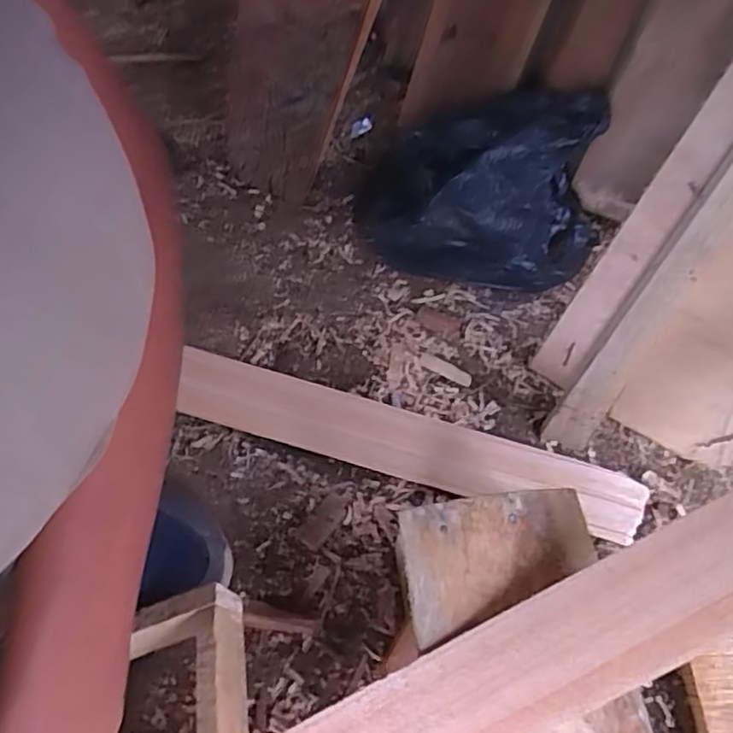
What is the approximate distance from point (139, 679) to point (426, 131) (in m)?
0.525

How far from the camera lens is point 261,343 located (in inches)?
22.90

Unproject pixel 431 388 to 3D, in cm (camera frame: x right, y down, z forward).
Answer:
(5.6, 1.9, 57.0)

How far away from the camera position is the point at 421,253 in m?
0.621

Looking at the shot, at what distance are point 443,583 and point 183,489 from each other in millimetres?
240

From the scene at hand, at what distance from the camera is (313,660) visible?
1.522 feet

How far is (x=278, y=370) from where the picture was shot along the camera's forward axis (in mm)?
565

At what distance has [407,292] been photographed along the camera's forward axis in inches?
24.17

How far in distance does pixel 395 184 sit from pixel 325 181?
0.306ft

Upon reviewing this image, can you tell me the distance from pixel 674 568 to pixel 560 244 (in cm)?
32.6

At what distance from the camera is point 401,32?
733mm

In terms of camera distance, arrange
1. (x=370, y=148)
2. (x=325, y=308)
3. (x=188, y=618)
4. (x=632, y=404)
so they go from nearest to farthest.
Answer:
(x=188, y=618), (x=632, y=404), (x=325, y=308), (x=370, y=148)

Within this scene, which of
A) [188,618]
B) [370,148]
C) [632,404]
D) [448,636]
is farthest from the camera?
[370,148]

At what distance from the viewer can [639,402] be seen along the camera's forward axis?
0.543 meters

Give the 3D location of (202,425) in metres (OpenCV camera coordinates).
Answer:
(-0.135, 0.048, 0.546)

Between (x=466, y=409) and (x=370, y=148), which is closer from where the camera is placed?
(x=466, y=409)

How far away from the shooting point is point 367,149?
70.7 cm

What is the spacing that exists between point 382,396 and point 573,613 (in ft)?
0.868

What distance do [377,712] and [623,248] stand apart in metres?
0.361

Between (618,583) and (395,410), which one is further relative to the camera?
(395,410)

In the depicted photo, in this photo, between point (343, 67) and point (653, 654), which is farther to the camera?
point (343, 67)

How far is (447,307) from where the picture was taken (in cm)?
60.3

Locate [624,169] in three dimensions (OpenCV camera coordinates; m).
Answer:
(0.245, -0.187, 0.628)
